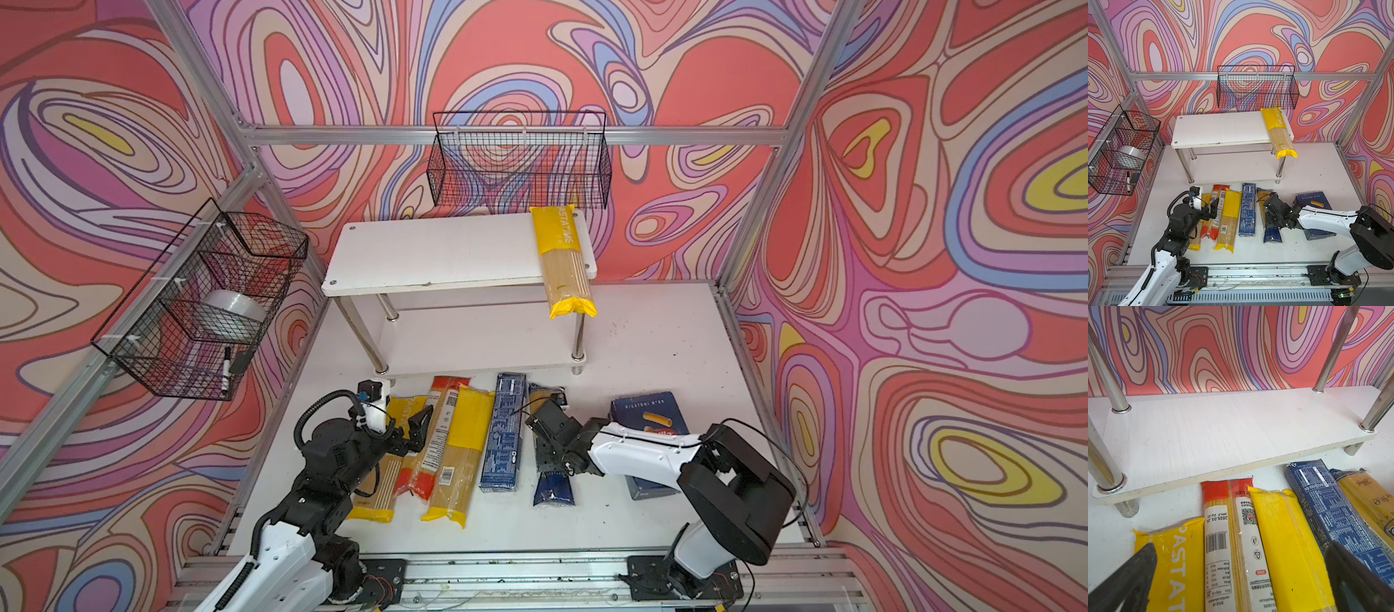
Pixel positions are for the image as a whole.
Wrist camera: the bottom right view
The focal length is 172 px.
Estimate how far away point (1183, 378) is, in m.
0.52
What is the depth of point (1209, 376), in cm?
53.5
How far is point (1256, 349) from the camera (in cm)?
53.2
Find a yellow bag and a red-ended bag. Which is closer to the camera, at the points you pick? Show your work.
Yellow bag: pixel (1173, 558), depth ≈ 19.6 cm
Red-ended bag: pixel (1231, 531), depth ≈ 22.4 cm
Comparison: 19.6 < 22.4
Answer: yellow bag
